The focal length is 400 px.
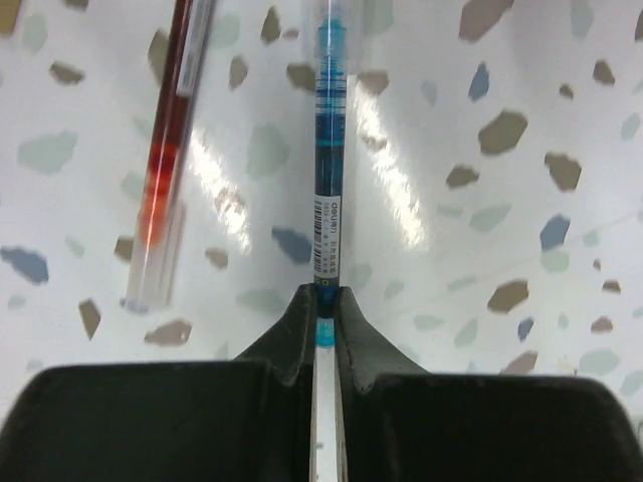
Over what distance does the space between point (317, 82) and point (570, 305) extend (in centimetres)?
14.7

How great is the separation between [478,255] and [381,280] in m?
0.042

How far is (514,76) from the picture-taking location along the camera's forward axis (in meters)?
0.138

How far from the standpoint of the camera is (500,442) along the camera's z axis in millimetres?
30

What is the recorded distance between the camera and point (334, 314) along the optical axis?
0.421ft

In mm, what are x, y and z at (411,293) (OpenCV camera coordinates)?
(35, 20, 169)

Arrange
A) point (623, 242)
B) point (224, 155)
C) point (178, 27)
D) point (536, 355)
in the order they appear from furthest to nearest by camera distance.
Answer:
point (536, 355) > point (623, 242) > point (224, 155) > point (178, 27)

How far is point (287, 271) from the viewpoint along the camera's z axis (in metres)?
0.160

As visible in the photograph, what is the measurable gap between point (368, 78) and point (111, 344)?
14.9 centimetres

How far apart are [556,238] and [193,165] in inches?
5.80

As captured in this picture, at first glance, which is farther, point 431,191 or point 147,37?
point 431,191

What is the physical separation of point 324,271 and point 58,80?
0.107m

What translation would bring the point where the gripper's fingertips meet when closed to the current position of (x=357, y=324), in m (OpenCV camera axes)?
(0.008, 0.002, -0.048)

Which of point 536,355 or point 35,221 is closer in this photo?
point 35,221

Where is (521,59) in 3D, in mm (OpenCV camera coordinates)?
(67, -65, 136)

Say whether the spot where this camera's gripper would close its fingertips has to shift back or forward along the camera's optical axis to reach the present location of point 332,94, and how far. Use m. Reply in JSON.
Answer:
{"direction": "back", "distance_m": 0.028}

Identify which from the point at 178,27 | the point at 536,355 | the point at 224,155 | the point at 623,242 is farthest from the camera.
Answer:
the point at 536,355

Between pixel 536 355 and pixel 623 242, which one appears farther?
pixel 536 355

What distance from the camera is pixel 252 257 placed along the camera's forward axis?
15.7 cm

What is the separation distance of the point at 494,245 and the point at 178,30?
13.9 centimetres

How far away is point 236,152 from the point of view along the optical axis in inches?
5.54

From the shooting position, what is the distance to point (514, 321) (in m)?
0.179

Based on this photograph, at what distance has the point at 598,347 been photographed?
18.8cm

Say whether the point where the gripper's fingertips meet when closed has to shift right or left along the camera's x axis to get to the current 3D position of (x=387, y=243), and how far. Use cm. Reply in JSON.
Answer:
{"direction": "right", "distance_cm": 2.5}

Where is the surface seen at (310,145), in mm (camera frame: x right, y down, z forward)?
(-7, -37, 142)

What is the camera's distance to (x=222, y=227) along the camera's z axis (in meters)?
0.151

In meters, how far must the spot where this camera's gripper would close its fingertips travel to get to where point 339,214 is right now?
0.033
